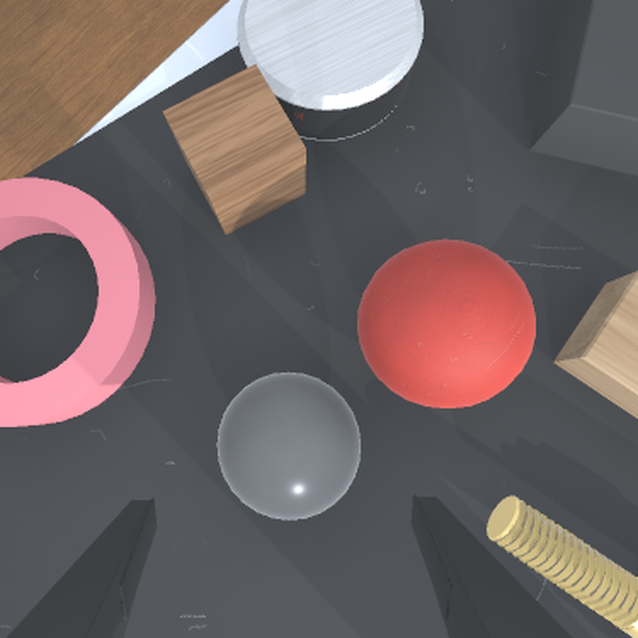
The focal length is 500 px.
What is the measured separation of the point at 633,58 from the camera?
223 millimetres

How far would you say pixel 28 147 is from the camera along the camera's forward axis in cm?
111.9

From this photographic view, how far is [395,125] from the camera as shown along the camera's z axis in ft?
0.844

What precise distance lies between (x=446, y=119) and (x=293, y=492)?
19.4 cm

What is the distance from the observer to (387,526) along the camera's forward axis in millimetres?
225

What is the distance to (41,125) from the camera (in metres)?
1.130

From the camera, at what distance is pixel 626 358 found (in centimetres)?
21.6

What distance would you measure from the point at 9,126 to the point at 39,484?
1211 millimetres

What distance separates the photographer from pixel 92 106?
44.95 inches

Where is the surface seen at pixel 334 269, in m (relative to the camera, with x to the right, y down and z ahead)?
(0.006, -0.024, 0.243)

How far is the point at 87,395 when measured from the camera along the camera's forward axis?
0.206 m

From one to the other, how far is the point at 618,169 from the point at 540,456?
0.464 ft

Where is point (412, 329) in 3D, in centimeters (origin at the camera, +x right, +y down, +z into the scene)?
(3.2, 0.4, 17.8)

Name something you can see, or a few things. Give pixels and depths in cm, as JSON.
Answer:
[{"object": "can", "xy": [332, 38], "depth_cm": 22.5}, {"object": "ball", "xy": [288, 446], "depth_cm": 17.3}, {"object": "block", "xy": [240, 148], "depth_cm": 20.5}]
